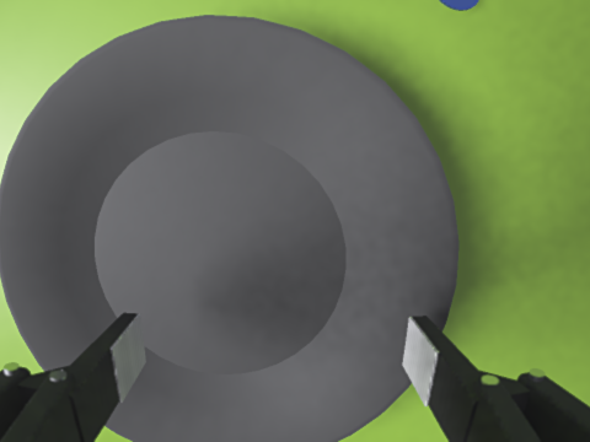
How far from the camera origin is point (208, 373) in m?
0.173

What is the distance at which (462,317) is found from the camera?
175 mm

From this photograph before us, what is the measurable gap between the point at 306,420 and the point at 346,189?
4.00 inches

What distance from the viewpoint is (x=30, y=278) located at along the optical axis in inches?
5.79

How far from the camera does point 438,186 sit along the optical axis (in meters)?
0.138

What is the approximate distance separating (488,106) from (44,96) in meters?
0.177

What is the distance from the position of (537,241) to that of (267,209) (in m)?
0.126

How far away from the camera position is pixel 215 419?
169 mm

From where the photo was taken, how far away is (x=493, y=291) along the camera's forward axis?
0.173m

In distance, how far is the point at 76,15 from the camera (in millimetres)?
141

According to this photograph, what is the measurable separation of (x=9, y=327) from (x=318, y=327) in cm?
16.0

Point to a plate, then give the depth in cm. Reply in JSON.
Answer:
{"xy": [229, 230], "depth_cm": 15.9}

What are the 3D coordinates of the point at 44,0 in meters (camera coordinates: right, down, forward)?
(-0.109, -0.099, 0.138)

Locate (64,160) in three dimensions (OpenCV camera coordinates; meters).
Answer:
(-0.090, -0.024, 0.141)

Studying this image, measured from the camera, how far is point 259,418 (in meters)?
0.169
